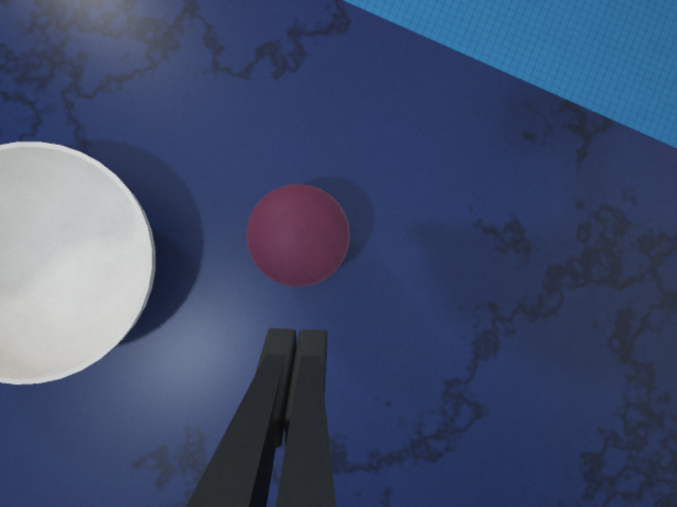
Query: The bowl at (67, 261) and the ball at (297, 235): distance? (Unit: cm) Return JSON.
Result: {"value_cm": 18.1}
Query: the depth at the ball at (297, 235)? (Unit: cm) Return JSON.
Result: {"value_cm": 19.4}
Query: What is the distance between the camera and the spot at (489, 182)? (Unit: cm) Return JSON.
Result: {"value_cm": 26.9}
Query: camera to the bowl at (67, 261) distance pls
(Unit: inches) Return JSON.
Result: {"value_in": 9.8}
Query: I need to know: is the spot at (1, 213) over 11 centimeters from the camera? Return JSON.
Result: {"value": true}
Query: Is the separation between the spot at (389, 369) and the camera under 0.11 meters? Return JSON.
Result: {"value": false}
